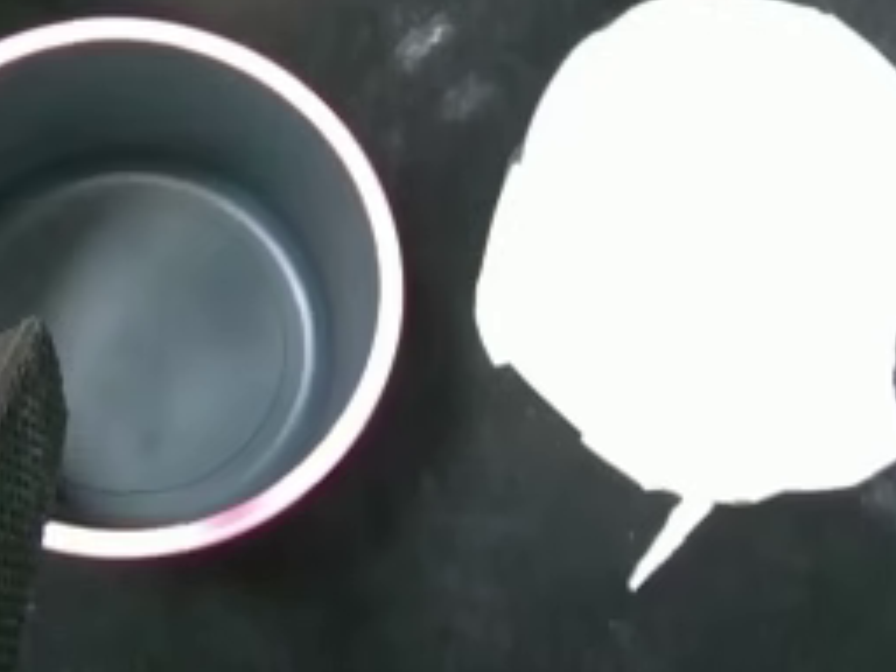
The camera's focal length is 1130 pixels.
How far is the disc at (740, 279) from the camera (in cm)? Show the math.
True size ≈ 10.2 cm
Edges: (589, 39), (865, 477)
Size in the image = √((865 − 589)² + (477 − 39)²) = 518 px
Depth = focal length × true size / size in the image = 1130 × 10.2 / 518 = 22.3 cm
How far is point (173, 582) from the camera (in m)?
0.219
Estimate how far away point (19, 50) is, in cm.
17.9
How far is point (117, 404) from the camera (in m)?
0.225
